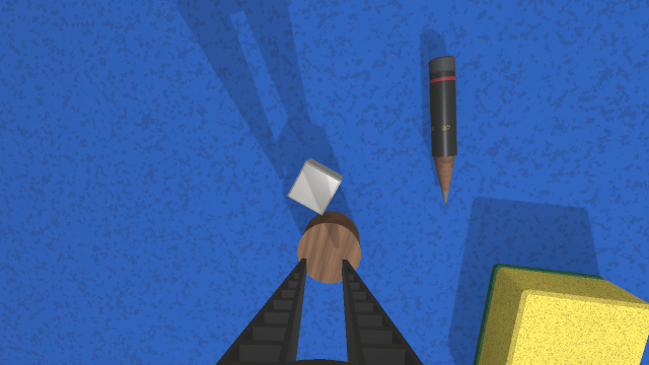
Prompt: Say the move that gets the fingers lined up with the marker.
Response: Right: 2.9 in and up: 3.5 in.

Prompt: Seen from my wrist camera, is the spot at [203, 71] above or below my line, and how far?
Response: Up: 4.7 in.

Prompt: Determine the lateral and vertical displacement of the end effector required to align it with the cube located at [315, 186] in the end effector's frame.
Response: Left: 0.2 in and up: 1.8 in.

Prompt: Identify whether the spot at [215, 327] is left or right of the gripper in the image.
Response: Left.

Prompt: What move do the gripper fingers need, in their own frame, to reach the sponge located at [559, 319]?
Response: Right: 5.4 in, down: 1.1 in and back: 0.4 in.

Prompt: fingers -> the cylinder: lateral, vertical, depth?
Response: Right: 0.1 in, up: 0.3 in and forward: 0.4 in.

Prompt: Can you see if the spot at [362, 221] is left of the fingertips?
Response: No.

